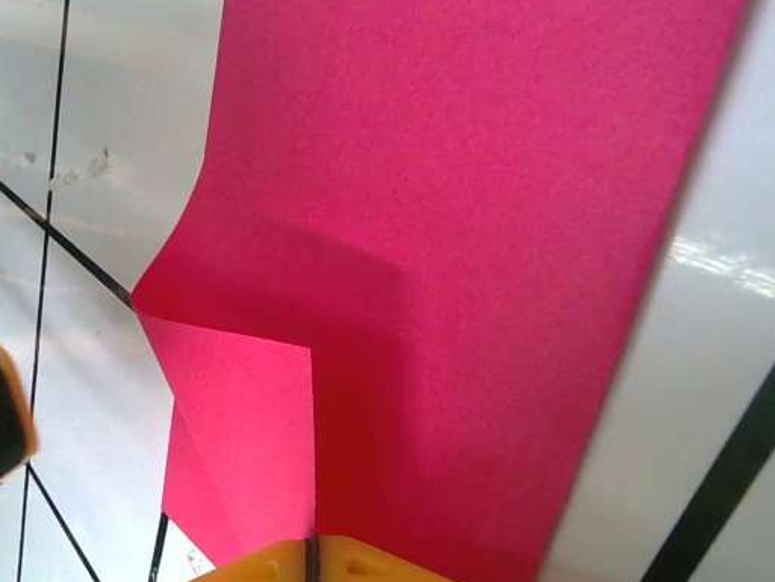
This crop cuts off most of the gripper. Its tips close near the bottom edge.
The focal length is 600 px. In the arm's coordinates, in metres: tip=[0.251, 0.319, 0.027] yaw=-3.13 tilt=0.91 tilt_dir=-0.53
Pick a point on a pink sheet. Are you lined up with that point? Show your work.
Pink sheet: pixel (444, 164)
Where the gripper would land if lowered vertically: (377, 547)
Offset right in the picture ≈ 0.017 m
Offset up in the picture ≈ 0.062 m
Picture right, in the arm's axes = (cos(yaw), sin(yaw)) = (cos(-3.13), sin(-3.13)) = (-1.000, -0.012)
Picture up, in the arm's axes = (-sin(yaw), cos(yaw)) = (0.012, -1.000)
Move = offset right × picture right + offset up × picture up = 0.017 × (-1.000, -0.012) + 0.062 × (0.012, -1.000) = (-0.016, -0.062) m
Goal = tip + move = (0.251, 0.319) + (-0.016, -0.062) = (0.235, 0.257) m
Distance to move = √((-0.016)² + (-0.062)²) = 0.064 m
Lined up (within 0.02 m)? 0.064 ≥ 0.02, so no
